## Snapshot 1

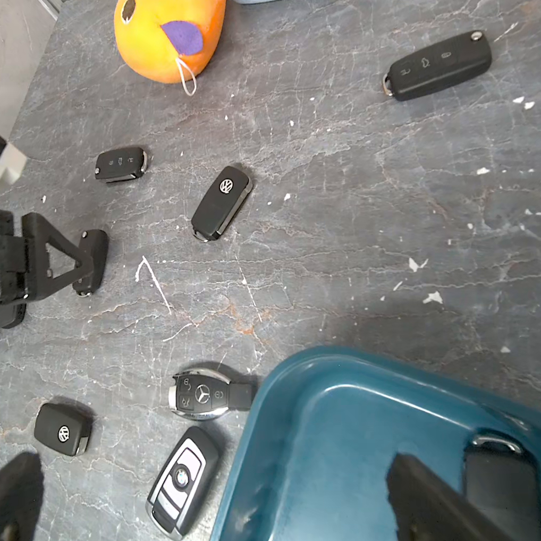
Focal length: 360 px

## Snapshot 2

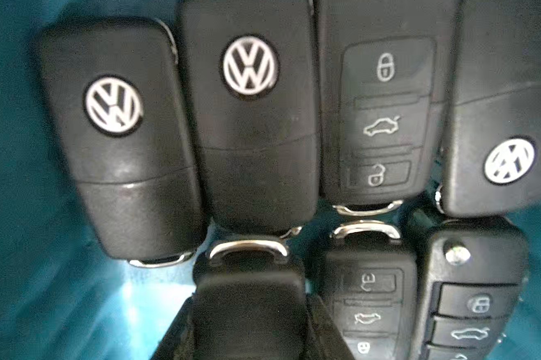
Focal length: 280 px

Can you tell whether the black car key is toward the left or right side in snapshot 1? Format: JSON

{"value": "right"}

